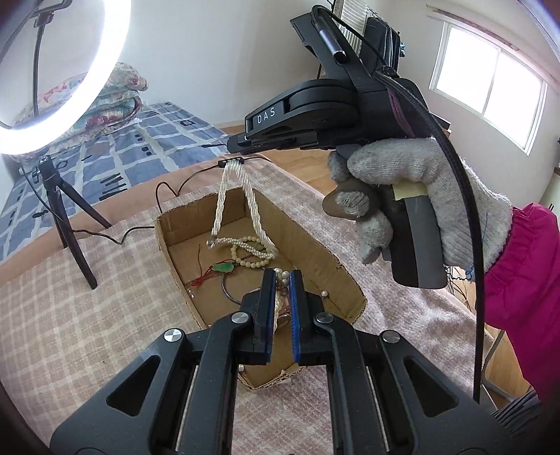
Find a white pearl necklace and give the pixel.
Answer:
(254, 207)

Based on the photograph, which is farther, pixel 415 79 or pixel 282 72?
pixel 415 79

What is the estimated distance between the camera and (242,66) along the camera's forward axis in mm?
1365

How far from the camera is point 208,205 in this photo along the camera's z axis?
0.322 m

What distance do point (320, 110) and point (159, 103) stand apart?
148.6 centimetres

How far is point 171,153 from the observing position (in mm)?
571

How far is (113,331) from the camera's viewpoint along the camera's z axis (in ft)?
0.613

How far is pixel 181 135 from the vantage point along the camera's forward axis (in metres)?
0.696

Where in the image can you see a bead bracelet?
(250,257)

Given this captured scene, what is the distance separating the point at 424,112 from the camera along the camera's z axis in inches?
3.08

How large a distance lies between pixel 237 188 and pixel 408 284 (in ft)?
0.936

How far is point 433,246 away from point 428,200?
0.030 meters

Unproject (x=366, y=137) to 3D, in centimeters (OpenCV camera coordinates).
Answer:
(5.1, -5.0, 11.4)

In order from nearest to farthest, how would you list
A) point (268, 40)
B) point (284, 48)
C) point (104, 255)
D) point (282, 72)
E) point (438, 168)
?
point (438, 168), point (104, 255), point (268, 40), point (284, 48), point (282, 72)

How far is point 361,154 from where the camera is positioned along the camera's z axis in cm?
11.6

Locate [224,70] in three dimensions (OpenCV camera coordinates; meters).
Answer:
(-0.424, -1.131, 1.298)

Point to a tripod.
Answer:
(66,225)

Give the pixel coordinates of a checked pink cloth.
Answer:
[88, 333]

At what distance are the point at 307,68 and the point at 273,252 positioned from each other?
2141mm

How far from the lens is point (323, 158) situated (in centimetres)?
143.9

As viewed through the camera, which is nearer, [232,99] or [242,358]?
[242,358]

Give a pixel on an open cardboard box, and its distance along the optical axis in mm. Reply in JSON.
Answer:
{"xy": [308, 245], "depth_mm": 290}
